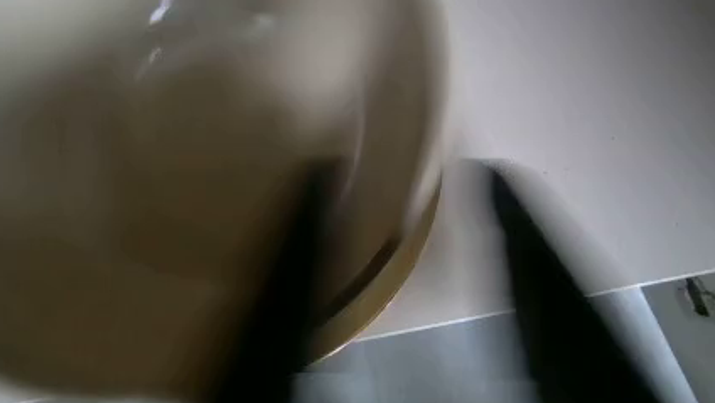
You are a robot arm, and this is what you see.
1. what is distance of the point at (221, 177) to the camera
0.170 metres
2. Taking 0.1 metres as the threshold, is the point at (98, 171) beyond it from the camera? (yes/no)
yes
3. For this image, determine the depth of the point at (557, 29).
0.179 metres
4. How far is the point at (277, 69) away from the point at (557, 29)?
0.093 metres
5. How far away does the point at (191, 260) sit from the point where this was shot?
0.169 metres
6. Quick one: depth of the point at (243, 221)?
0.168 metres
